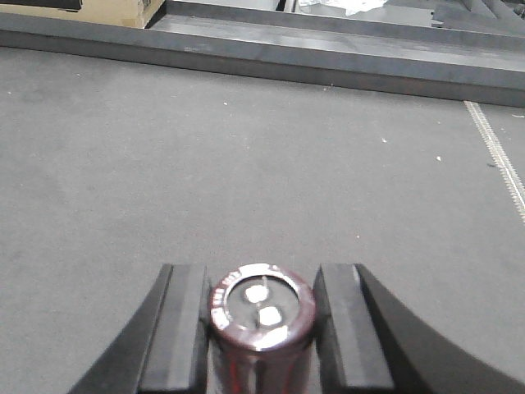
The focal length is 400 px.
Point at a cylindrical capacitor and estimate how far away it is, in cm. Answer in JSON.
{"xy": [261, 304], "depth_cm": 10.4}
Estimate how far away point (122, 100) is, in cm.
77.6
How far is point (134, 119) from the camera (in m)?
0.736
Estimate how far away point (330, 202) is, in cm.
61.6
